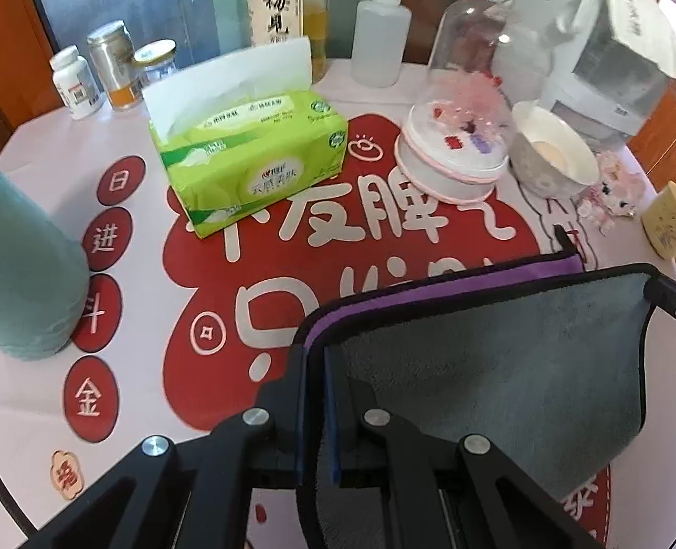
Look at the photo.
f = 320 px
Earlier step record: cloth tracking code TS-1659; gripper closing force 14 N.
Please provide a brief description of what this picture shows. A dark gripper is positioned over a table with a red and white printed cover, on which rest a grey cloth with black edging, a green tissue pack, a teal object and various containers.
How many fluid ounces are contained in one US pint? 16 US fluid ounces
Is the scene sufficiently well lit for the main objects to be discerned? Yes, it is sufficiently lit.
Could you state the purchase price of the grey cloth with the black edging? The price of the cloth cannot be determined from the photo.
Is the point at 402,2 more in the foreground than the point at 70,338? nope
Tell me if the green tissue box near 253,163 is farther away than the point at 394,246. nope
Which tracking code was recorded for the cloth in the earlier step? TS-1659
